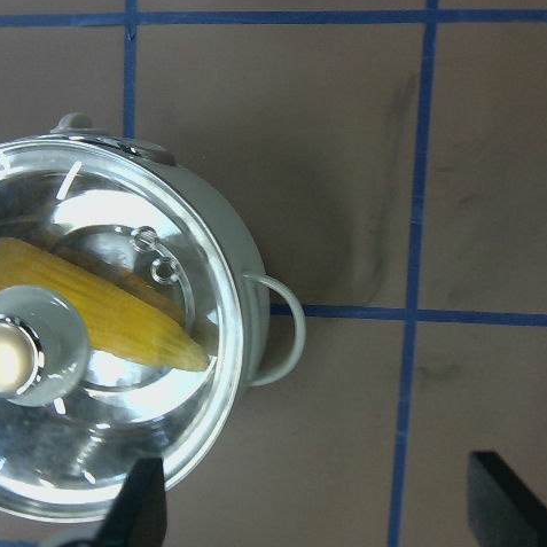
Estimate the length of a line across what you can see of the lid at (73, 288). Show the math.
True size ≈ 24.3 cm
Endpoints: (73, 137), (73, 521)
Size in the image = 521 − 137 = 384 px
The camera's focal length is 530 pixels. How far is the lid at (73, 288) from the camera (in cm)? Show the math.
Depth = focal length × true size / size in the image = 530 × 24.3 / 384 = 33.5 cm
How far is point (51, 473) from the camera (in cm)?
35.6
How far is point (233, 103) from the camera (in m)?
0.436
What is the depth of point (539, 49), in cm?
41.0
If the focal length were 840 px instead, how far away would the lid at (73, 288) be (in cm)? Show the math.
Depth = focal length × true size / size in the image = 840 × 24.3 / 384 = 53.2 cm
